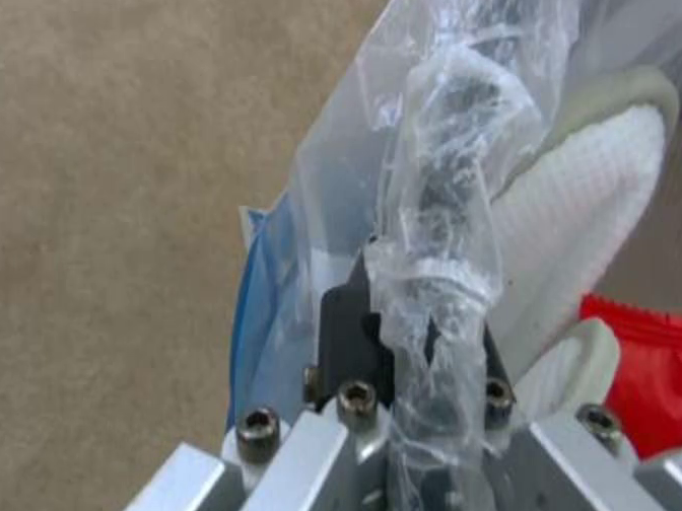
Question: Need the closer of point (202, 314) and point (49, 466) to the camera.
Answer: Point (49, 466).

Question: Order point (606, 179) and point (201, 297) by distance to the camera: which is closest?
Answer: Point (606, 179).

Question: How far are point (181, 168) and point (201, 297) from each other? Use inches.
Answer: 4.5 inches.

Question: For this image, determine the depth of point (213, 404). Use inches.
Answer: 17.0 inches.

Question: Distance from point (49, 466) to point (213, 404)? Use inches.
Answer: 5.1 inches.

